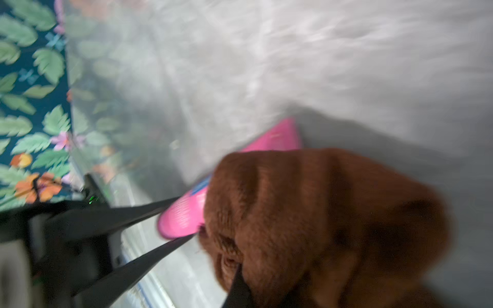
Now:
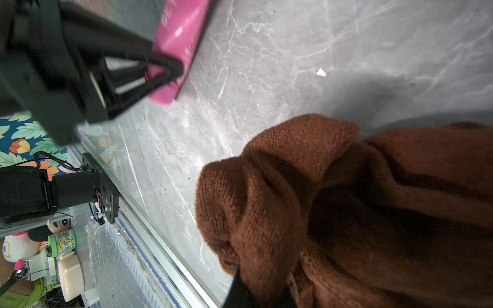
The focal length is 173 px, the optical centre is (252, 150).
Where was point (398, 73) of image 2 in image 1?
out of view
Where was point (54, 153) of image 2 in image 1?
[56, 166]
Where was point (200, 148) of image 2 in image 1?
hidden
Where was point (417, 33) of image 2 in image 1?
out of view
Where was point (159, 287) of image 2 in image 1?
out of view
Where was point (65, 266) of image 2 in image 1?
hidden
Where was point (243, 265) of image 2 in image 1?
on the gripper
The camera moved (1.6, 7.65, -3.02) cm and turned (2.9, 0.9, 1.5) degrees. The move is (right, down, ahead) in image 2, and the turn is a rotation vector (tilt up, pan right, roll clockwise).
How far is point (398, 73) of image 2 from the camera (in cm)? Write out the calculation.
Match in image 1: out of view, so can't triangulate
Estimated depth ~ 8.9 cm
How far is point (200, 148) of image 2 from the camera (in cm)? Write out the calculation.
Match in image 1: hidden, so can't triangulate
Estimated depth ~ 18.5 cm
